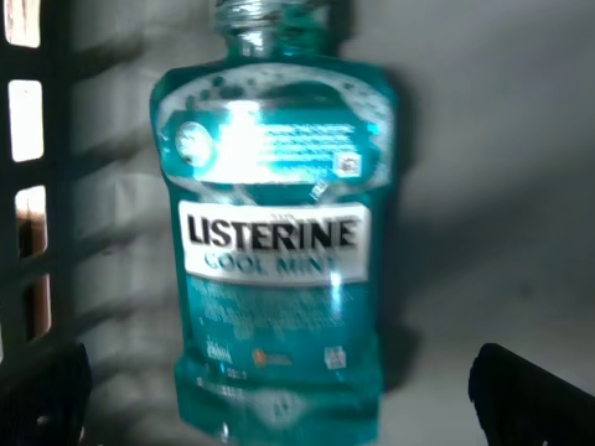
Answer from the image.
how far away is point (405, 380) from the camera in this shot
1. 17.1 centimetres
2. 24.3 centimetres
1
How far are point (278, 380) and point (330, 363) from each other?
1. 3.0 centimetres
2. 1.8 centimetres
2
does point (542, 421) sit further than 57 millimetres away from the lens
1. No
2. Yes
2
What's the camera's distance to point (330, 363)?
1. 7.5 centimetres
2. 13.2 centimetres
2
